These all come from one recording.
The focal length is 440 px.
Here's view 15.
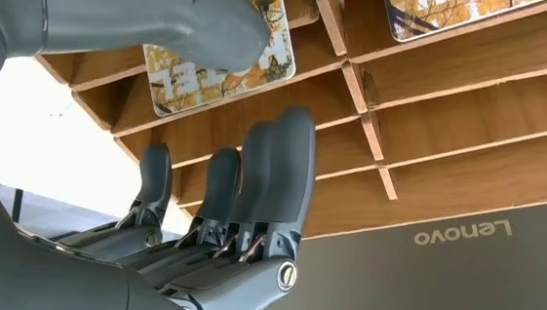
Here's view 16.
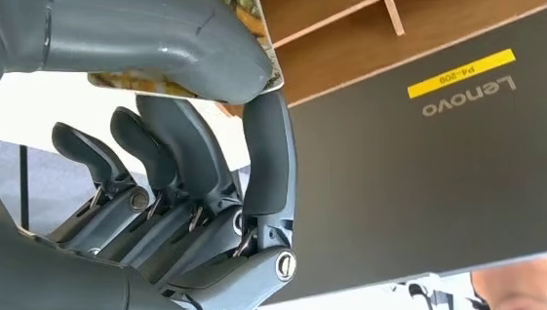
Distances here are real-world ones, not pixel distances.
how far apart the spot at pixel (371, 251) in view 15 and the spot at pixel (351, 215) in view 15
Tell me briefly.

Approximately 10 cm.

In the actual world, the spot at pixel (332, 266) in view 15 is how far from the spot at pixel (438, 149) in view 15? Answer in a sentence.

It comes to 14 cm.

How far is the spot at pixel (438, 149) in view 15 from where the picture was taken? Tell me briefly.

Around 16 cm.

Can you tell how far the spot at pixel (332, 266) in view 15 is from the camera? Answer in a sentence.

Its depth is about 28 cm.

